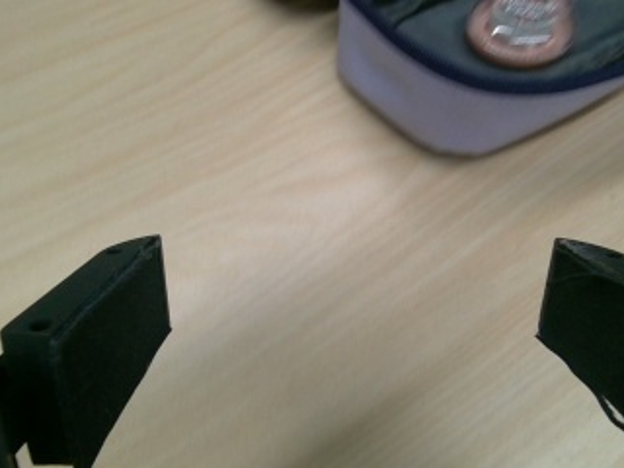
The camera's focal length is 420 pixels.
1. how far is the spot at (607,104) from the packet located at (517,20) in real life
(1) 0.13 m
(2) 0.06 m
2
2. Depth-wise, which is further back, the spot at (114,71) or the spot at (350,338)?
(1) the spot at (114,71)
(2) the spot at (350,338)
1
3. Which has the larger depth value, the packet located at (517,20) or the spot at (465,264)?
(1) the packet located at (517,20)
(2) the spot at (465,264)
1
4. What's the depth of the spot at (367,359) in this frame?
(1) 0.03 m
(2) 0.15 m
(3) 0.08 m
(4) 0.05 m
2
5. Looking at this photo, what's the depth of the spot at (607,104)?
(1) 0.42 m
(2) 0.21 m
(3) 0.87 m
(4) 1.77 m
2
